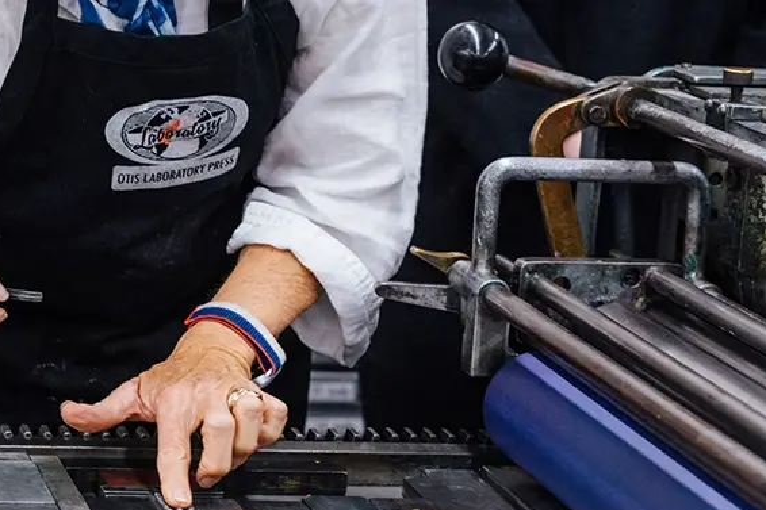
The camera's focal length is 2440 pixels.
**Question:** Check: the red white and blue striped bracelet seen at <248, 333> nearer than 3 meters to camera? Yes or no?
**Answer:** Yes

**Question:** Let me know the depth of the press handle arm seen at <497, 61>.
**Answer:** 1.64 meters

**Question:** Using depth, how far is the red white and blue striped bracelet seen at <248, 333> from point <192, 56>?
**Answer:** 0.20 meters

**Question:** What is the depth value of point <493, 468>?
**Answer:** 1.60 meters

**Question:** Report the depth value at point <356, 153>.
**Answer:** 1.74 meters

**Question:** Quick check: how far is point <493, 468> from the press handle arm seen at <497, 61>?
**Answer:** 0.27 meters

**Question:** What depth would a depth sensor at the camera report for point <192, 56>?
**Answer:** 1.68 meters

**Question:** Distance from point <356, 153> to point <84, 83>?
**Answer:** 0.21 meters

